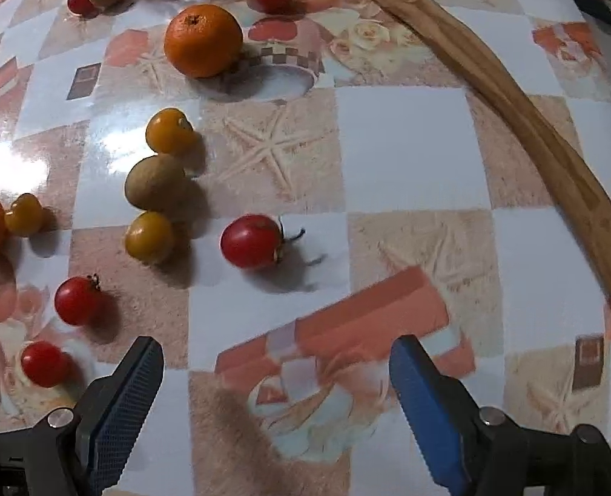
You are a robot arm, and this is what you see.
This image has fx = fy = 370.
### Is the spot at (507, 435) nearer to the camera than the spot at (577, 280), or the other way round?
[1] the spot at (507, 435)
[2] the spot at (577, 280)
[1] the spot at (507, 435)

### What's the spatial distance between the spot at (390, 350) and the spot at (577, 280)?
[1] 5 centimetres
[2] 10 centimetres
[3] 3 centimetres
[2] 10 centimetres

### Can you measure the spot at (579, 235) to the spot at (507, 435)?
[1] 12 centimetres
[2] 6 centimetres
[1] 12 centimetres

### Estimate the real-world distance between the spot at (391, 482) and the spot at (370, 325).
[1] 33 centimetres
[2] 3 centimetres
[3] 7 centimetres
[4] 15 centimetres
[3] 7 centimetres

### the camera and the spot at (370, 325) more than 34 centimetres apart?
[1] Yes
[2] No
[2] No

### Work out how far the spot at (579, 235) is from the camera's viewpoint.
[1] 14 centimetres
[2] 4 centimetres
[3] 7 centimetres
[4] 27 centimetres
[1] 14 centimetres

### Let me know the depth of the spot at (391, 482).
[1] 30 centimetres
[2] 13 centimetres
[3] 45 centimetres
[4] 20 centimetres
[2] 13 centimetres

